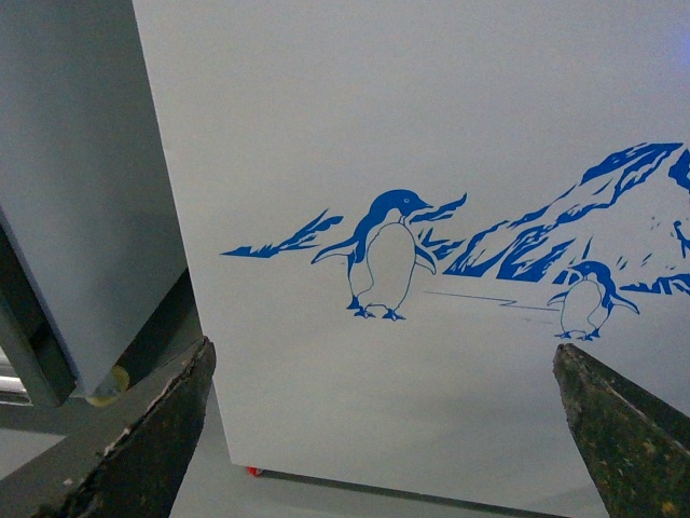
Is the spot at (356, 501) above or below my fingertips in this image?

below

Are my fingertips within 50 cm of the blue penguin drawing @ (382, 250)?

yes

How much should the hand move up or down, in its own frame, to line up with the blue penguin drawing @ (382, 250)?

8.9 cm down

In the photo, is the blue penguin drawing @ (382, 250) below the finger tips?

no

